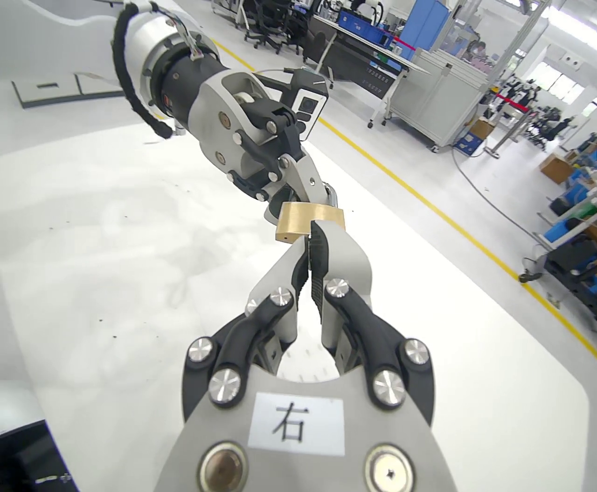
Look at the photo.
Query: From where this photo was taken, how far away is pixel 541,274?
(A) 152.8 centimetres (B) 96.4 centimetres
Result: A
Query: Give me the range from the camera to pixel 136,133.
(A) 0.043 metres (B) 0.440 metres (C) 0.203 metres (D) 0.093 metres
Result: B
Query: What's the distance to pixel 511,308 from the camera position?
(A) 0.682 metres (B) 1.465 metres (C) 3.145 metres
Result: B
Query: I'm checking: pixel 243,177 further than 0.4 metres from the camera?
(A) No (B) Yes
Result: A
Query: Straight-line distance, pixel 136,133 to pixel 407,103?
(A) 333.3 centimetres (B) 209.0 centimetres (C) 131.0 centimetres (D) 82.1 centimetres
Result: A
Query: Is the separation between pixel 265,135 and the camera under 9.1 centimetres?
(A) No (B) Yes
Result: A
